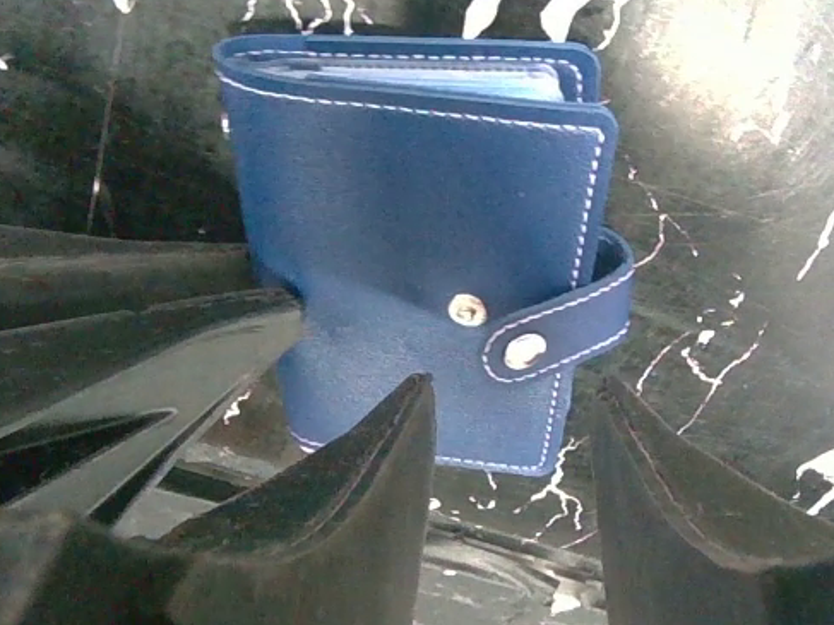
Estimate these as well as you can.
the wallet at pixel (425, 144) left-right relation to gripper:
left
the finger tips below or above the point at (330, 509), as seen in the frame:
above
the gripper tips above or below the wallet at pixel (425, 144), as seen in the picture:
below
